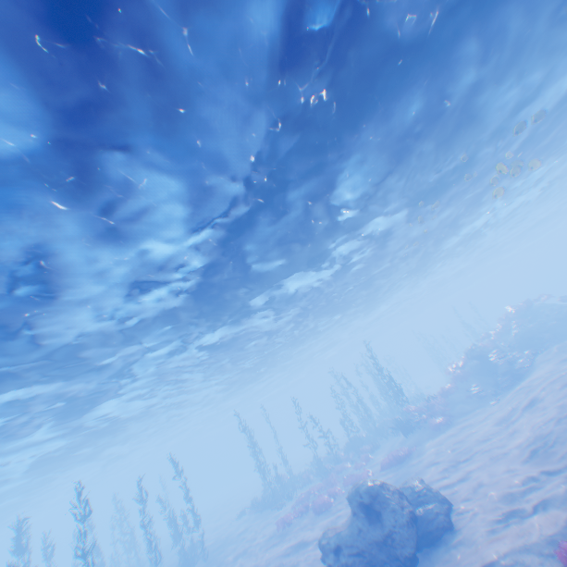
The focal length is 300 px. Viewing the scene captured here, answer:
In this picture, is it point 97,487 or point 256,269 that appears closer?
point 256,269

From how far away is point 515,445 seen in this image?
12521 millimetres

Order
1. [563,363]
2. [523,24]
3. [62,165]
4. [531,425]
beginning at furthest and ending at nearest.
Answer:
[563,363] → [531,425] → [523,24] → [62,165]

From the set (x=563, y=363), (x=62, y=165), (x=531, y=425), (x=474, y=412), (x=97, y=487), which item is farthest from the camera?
(x=97, y=487)

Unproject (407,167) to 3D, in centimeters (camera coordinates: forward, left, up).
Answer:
(1412, -593, 553)

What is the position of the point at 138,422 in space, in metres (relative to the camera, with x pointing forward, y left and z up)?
(32.05, 15.67, -14.98)

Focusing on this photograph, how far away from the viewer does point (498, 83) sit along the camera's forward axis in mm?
11954

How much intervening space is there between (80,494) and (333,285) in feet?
67.4

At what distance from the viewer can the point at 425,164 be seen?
14.6 meters

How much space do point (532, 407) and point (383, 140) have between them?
14.3 m

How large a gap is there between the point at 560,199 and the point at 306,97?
46.0 meters

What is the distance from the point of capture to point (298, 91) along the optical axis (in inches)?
320

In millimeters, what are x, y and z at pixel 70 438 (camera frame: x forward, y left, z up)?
(25536, 18267, -13343)

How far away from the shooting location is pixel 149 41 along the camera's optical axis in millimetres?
5796

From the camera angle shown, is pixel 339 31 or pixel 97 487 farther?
pixel 97 487

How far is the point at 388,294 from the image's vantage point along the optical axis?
1473 inches

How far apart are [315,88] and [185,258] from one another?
7.57 metres

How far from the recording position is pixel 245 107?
7841mm

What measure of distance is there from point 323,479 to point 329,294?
48.7 ft

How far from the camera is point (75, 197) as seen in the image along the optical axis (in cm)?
774

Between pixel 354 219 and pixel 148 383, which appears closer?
pixel 354 219

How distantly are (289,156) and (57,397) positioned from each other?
18.8 m

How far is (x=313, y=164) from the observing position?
10.9 m
